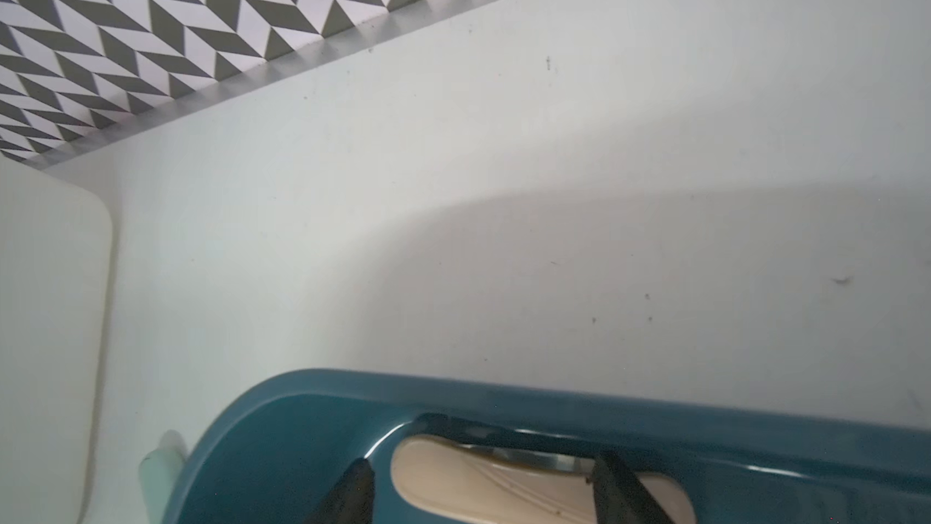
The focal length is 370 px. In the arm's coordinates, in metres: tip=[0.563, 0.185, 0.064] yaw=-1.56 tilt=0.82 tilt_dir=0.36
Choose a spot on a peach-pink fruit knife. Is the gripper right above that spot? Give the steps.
Peach-pink fruit knife: at (506, 489)
Going straight down, the gripper lands at: (484, 463)
Error right in the picture ≈ 0.006 m
Error up in the picture ≈ -0.006 m
Picture right, in the arm's axes = (cos(yaw), sin(yaw)) = (cos(-1.56), sin(-1.56)) = (0.011, -1.000)
Picture up, in the arm's axes = (-sin(yaw), cos(yaw)) = (1.000, 0.011)
Move = error right · picture right + error up · picture up = 0.006 · (0.011, -1.000) + (-0.006) · (1.000, 0.011) = (-0.006, -0.006) m
Target = tip + move = (0.563, 0.185) + (-0.006, -0.006) = (0.557, 0.179) m
Distance to move = √((-0.006)² + (-0.006)²) = 0.008 m
Lined up (within 0.02 m)? 0.008 < 0.02, so yes
